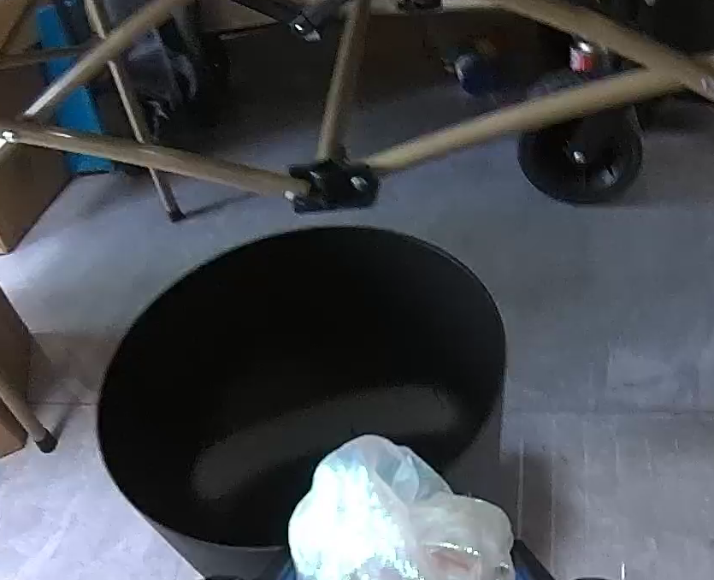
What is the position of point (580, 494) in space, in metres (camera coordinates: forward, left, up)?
(0.519, -0.199, -0.179)

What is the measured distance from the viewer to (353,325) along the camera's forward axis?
0.44 meters

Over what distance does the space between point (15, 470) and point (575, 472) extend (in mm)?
622

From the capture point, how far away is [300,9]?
2.662ft

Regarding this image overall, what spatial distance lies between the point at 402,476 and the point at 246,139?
1.09m

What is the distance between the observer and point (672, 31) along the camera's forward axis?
27.12 inches

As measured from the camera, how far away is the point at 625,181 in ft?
2.57

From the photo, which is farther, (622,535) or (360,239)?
(622,535)

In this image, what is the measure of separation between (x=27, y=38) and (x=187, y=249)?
519 millimetres

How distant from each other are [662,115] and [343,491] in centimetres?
109.5

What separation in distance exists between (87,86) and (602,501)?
1.03m

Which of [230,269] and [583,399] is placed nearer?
[230,269]

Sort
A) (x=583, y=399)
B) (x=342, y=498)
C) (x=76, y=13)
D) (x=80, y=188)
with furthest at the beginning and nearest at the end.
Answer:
(x=80, y=188) → (x=76, y=13) → (x=583, y=399) → (x=342, y=498)

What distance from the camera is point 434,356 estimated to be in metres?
0.42

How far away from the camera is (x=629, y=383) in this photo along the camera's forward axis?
59.9 cm

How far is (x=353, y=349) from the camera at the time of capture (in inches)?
17.99

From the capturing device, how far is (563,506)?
514 millimetres

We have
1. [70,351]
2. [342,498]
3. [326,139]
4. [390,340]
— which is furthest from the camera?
[70,351]

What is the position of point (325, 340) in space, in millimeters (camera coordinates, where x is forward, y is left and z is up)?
(453, 23, -36)

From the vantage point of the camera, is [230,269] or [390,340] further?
[390,340]

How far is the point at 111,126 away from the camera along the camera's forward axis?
1.05 meters

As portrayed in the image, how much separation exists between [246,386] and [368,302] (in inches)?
4.25

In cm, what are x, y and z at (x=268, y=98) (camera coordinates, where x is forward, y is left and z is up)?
(126.8, 18.5, 39.9)
